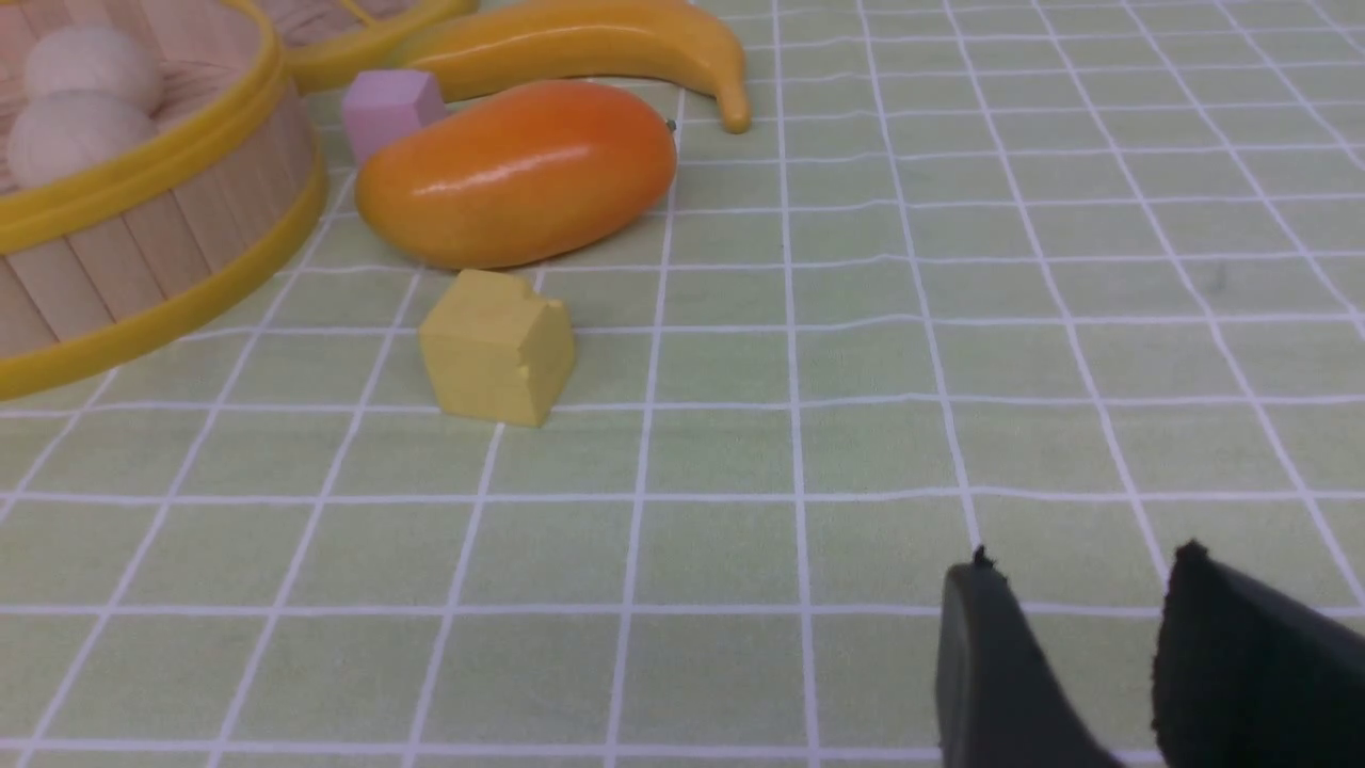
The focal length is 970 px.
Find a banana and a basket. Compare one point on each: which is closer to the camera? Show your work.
Banana: at (528, 41), depth: about 48.0 cm
Basket: at (144, 241), depth: about 33.9 cm
Comparison: 33.9 < 48.0
Closer: basket
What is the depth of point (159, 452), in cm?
31.8
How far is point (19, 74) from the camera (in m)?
0.45
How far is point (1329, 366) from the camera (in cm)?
31.9
